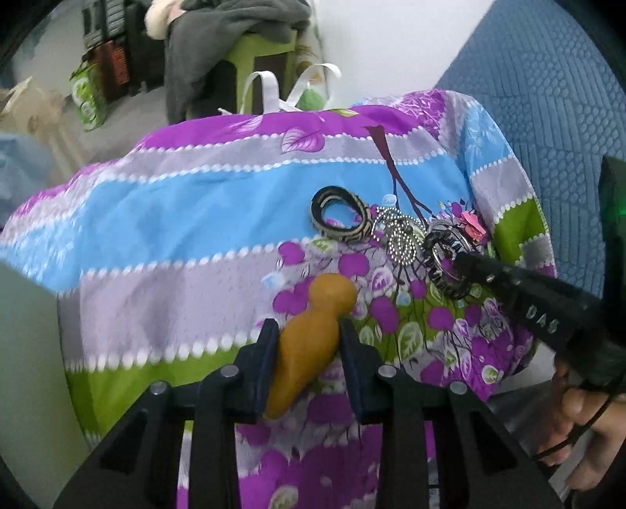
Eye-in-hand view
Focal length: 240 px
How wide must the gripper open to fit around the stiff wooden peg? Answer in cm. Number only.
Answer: 2.8
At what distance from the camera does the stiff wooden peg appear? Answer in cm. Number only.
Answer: 10.5
